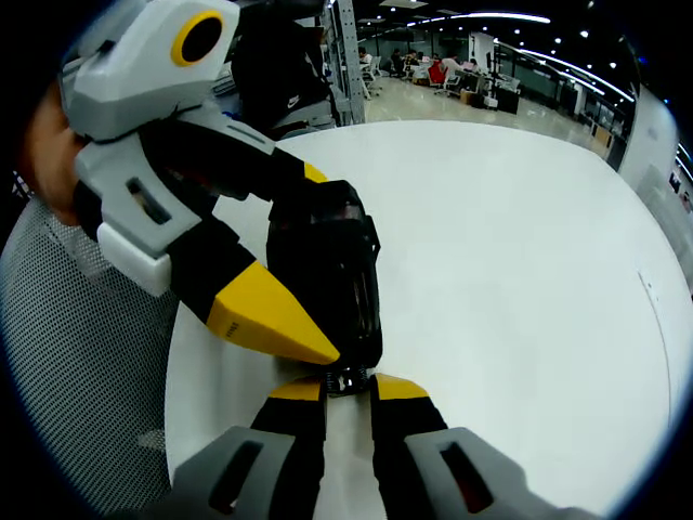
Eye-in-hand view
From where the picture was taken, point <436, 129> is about 35.1 cm away.
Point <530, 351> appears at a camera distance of 11.6 cm.
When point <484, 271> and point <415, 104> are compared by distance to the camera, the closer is point <484, 271>.
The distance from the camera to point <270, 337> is 7.0 cm.
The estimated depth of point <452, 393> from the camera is 11.2 cm.
